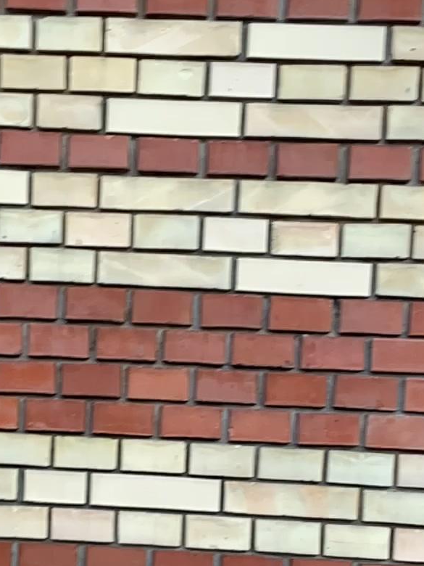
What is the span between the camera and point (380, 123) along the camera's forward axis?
7.13 feet

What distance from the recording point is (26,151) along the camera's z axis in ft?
7.21

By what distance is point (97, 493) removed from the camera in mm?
2149

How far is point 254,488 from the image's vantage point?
2.14 m

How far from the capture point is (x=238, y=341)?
7.09ft

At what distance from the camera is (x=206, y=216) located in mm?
2180

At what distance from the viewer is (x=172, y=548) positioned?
214 cm

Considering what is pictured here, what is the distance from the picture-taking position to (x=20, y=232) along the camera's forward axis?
219 cm
